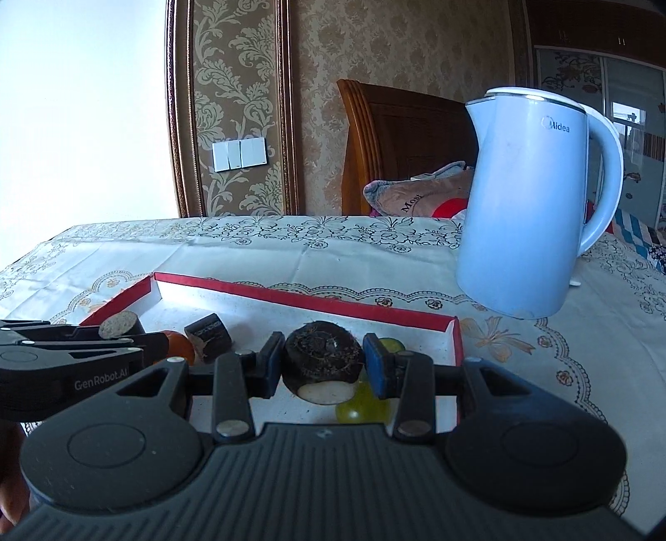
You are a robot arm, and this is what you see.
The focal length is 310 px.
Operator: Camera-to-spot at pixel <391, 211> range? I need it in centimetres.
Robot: about 100 cm
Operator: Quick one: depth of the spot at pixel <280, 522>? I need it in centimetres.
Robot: about 3 cm
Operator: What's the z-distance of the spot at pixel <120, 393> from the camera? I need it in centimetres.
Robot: about 6 cm
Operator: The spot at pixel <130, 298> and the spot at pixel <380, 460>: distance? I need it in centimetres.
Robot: about 32 cm
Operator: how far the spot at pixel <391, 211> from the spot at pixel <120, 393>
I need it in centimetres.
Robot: about 100 cm
